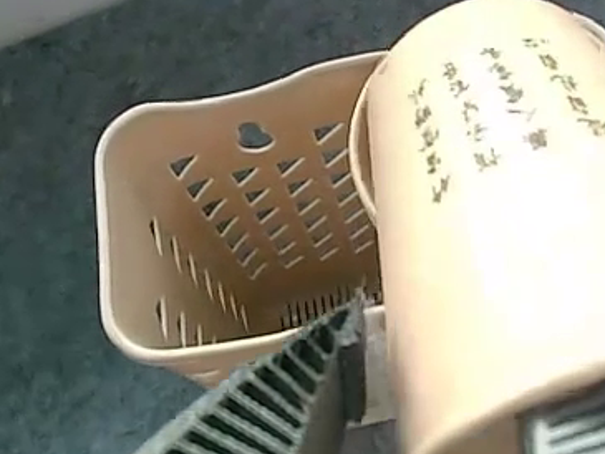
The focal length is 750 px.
For point (x=173, y=441) versus the beige perforated plastic basket near (x=224, y=241), closer to the camera is point (x=173, y=441).
For point (x=140, y=436) versus point (x=254, y=0), closer to the camera is point (x=140, y=436).
For point (x=229, y=4) versus point (x=133, y=111), closer to the camera is point (x=133, y=111).
For point (x=82, y=254) versus point (x=372, y=434), closer to the camera is point (x=372, y=434).
The estimated distance from the beige perforated plastic basket near (x=224, y=241) to point (x=173, y=441) is nineteen centimetres.
